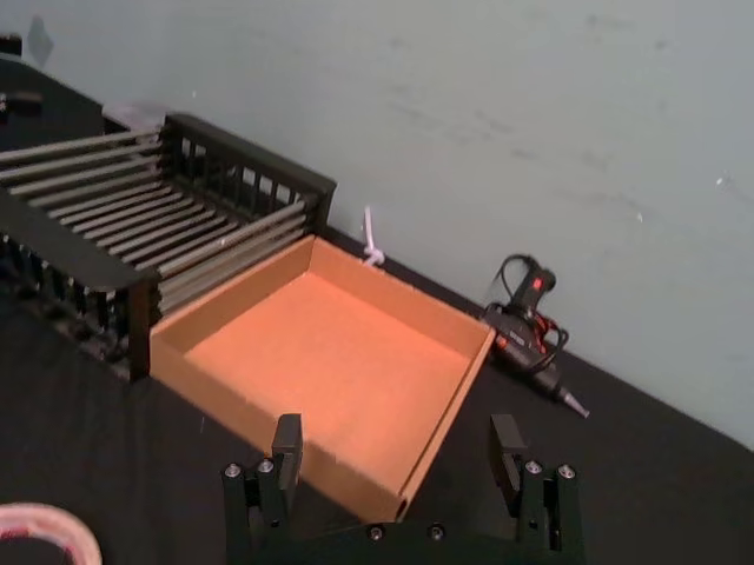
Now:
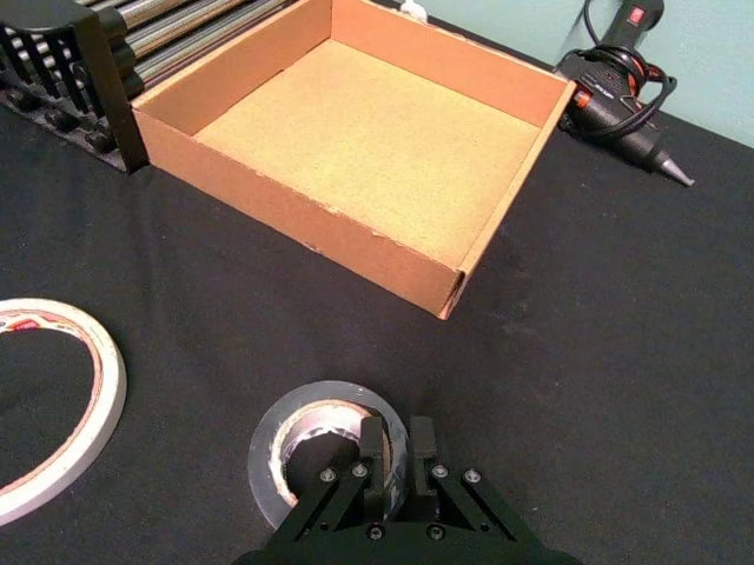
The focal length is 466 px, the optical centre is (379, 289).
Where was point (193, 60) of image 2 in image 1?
[203, 295]
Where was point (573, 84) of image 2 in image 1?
[493, 332]
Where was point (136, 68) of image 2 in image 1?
[159, 303]
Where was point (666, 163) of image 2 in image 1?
[567, 397]
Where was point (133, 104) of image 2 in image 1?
[151, 331]
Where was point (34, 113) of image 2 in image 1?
[57, 322]
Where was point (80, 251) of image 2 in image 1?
[78, 456]
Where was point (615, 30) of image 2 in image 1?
[523, 291]
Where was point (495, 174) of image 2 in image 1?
[434, 400]
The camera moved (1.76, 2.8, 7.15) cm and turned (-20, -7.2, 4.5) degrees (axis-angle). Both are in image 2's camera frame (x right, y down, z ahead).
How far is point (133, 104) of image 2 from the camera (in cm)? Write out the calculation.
Match in image 1: (151, 331)
Lens distortion: small
With the camera's turn undone = (151, 331) rotated by (20, 7.2, -4.5) degrees = (213, 183)
Parallax in x = 213 - 133 = 80 px
Pixels from centre = 213 - 379 = -166 px
Depth = (focal length * move right - pixels from centre * move ahead) / parallax = (466 * 1.76 - (-166) * 7.15) / 80 = (820.16 - (-1186.9)) / 80 = 2007.06 / 80 = 25.1 cm
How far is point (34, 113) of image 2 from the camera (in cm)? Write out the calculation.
Match in image 1: (57, 322)
Lens distortion: small
With the camera's turn undone = (57, 322) rotated by (20, 7.2, -4.5) degrees = (127, 182)
Parallax in x = 127 - 34 = 93 px
Pixels from centre = 127 - 379 = -252 px
Depth = (focal length * move right - pixels from centre * move ahead) / parallax = (466 * 1.76 - (-252) * 7.15) / 93 = (820.16 - (-1801.8)) / 93 = 2621.96 / 93 = 28.2 cm
